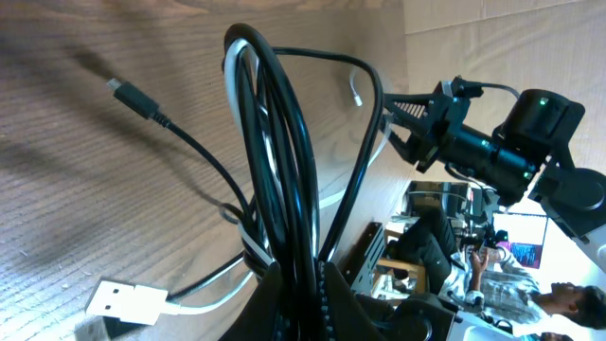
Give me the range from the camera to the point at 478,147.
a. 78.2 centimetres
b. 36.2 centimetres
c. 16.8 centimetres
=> b.
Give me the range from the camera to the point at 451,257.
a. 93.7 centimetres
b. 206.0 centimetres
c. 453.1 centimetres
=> b.
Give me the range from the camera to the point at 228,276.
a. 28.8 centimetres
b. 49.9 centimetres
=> a.
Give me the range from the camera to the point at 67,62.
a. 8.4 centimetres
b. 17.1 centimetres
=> b.
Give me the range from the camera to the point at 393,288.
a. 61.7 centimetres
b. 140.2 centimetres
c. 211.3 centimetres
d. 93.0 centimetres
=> c.
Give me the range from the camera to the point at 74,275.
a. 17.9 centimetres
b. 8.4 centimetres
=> a.
